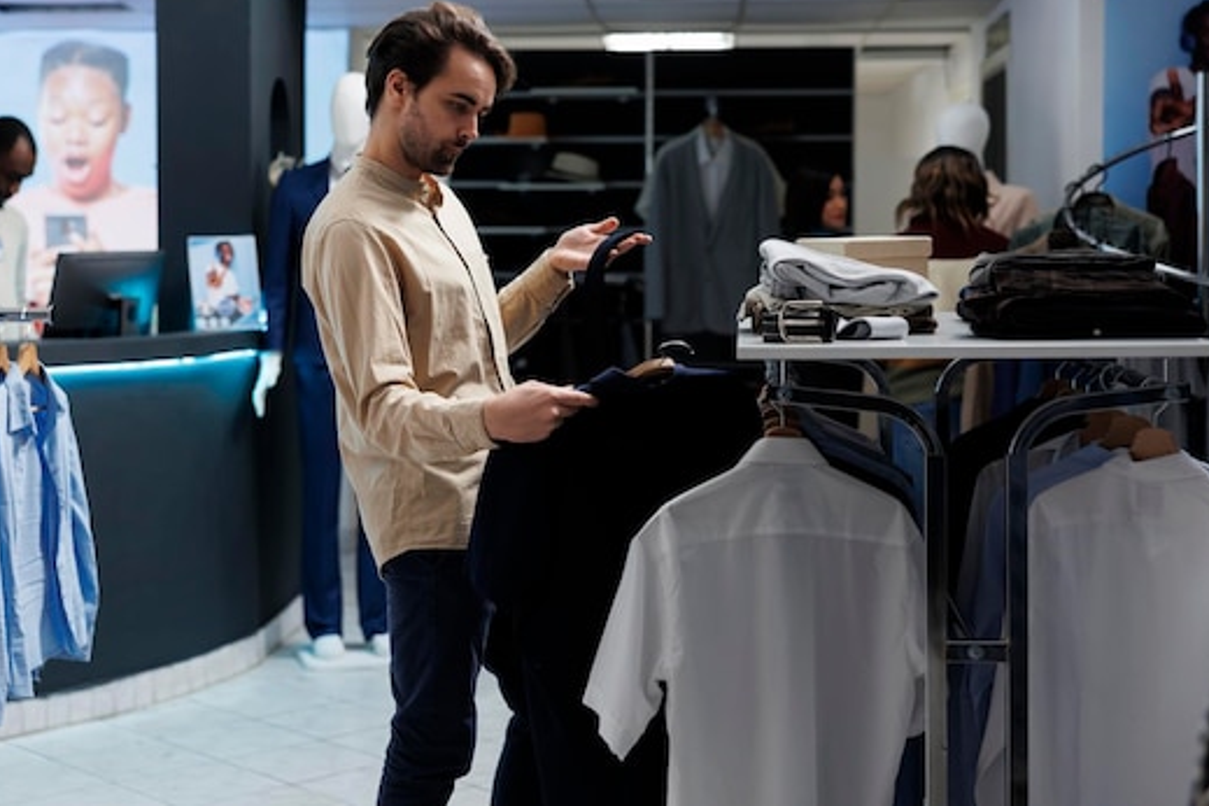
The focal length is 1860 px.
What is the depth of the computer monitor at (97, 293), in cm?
560.9
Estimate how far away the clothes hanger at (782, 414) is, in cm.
274.7
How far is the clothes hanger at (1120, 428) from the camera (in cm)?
273.8
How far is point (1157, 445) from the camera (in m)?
2.68
